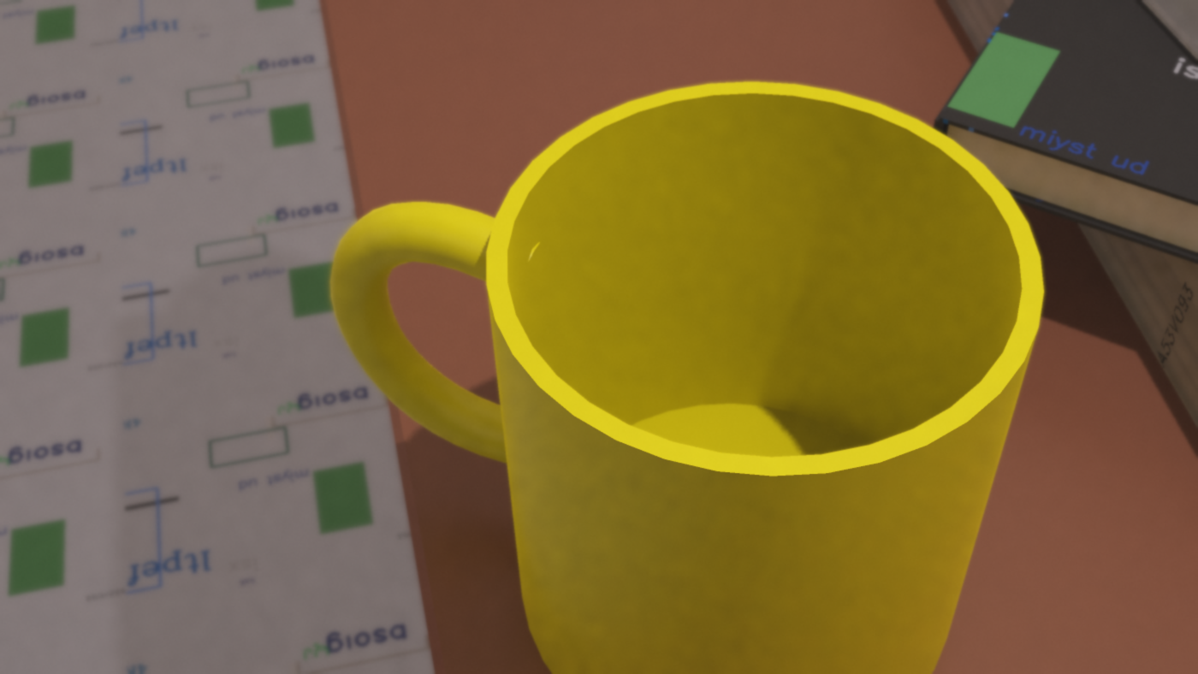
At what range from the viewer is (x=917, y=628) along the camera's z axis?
230 mm

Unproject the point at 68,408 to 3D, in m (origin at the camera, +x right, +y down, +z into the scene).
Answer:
(-0.516, 0.070, 1.432)

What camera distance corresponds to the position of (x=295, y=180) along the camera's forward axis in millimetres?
1649

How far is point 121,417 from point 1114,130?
4.177ft

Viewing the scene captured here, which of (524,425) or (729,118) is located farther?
(729,118)

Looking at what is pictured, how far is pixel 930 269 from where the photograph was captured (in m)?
0.243

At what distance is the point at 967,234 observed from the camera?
229 millimetres

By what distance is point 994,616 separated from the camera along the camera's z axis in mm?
265

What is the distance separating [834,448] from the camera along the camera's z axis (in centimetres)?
28.7

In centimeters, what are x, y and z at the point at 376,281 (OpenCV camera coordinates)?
(-3.8, -0.9, 24.8)

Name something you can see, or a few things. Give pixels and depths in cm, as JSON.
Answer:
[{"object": "mug", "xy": [734, 341], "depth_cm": 28.1}]

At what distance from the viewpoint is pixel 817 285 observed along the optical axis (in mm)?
265

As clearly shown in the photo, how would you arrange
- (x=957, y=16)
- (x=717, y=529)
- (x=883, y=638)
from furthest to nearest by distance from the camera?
(x=957, y=16) → (x=883, y=638) → (x=717, y=529)

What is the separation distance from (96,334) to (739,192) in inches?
53.38

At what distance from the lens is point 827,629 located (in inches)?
8.47

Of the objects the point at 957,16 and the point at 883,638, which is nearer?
the point at 883,638

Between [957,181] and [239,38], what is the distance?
171.5cm

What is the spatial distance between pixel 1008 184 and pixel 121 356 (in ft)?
4.296
